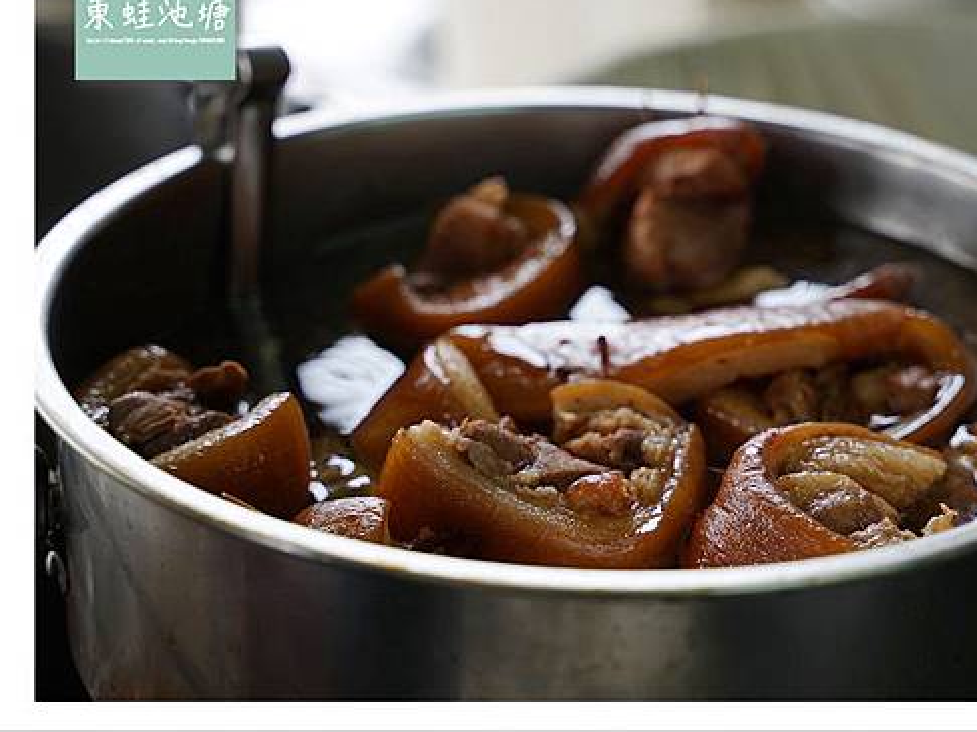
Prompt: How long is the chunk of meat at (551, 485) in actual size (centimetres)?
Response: about 10.1 centimetres

